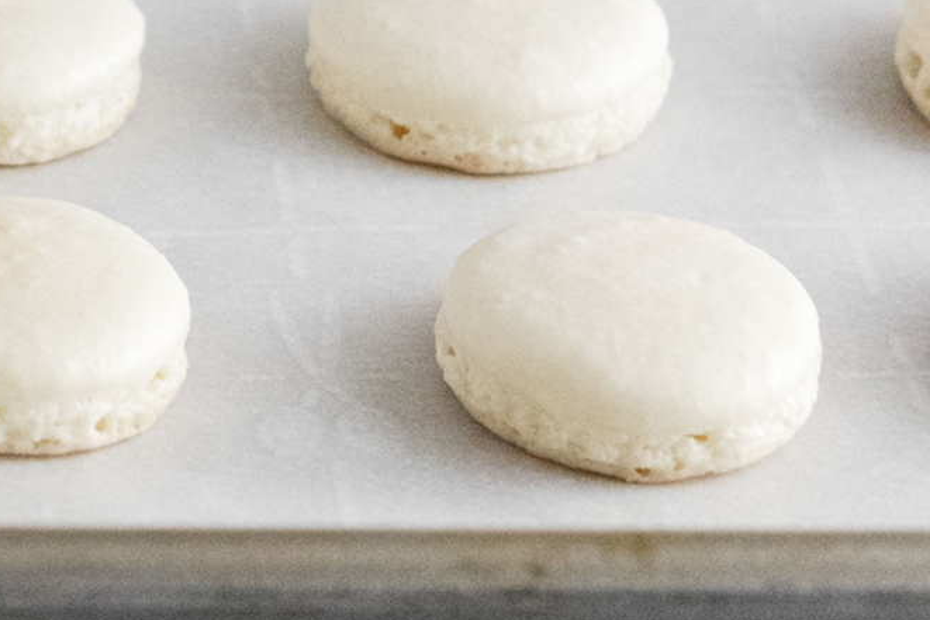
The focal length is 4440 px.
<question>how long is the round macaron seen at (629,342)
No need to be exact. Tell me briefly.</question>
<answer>close to 42 millimeters</answer>
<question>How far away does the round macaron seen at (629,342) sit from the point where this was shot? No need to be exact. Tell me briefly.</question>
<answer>Looks like 490 millimeters.</answer>
